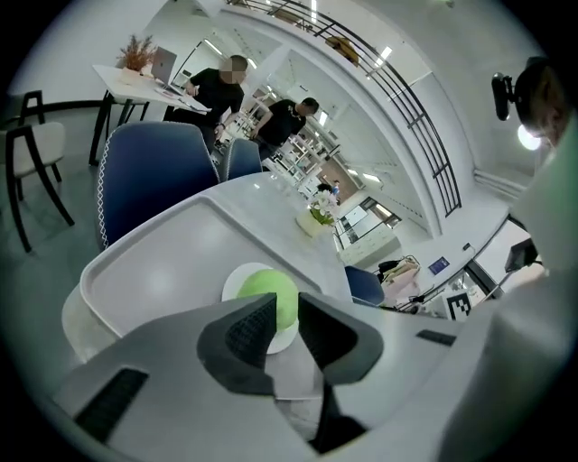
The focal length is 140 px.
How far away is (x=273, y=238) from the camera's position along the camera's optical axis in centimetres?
40.0

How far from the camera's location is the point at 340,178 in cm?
532.3

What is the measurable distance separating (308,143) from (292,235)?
249.2 centimetres

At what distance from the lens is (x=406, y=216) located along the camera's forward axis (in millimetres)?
3607

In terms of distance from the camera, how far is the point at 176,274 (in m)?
0.151

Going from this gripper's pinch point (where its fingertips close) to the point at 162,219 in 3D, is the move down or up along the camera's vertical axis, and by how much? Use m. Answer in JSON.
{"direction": "up", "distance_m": 0.067}

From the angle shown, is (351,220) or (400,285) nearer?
(400,285)

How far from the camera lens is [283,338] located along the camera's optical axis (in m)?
0.193

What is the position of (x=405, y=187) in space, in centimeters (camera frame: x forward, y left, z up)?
(272.0, -295.2, 103.0)

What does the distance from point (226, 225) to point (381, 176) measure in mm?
4985

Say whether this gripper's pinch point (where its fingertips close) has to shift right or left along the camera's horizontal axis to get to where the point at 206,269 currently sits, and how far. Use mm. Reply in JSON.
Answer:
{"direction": "left", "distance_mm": 135}

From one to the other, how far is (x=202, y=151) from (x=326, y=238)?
73.7cm

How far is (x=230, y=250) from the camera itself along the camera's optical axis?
24.4 cm

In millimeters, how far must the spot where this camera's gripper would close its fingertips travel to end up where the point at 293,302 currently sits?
88

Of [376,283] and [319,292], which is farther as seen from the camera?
[376,283]

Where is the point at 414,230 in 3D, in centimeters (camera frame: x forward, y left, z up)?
(311.2, -367.0, -6.9)

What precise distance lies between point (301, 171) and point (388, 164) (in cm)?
249.0

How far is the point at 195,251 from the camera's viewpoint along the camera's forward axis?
0.192 meters

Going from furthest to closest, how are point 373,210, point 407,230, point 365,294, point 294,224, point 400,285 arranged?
1. point 373,210
2. point 407,230
3. point 400,285
4. point 365,294
5. point 294,224

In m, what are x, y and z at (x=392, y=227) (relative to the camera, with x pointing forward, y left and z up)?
(3.847, -3.422, 0.012)

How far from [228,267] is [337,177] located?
5.961m

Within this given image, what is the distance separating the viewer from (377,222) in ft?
14.497

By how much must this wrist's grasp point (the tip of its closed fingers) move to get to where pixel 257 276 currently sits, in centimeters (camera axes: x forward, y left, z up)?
(8.3, 5.3, -1.8)

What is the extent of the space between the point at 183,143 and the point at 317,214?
1.697ft

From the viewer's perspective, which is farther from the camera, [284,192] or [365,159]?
[365,159]

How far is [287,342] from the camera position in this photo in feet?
0.635

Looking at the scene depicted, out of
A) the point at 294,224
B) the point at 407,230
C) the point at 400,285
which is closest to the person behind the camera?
the point at 294,224
